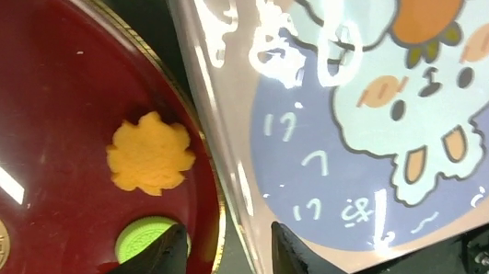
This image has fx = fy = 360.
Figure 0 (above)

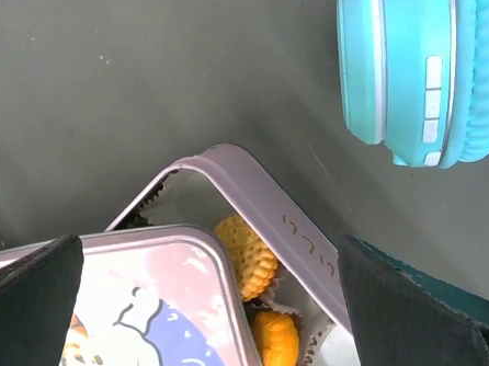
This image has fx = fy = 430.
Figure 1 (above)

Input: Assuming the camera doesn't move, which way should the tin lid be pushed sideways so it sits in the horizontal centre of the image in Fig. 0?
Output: left
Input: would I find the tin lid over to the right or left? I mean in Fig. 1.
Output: left
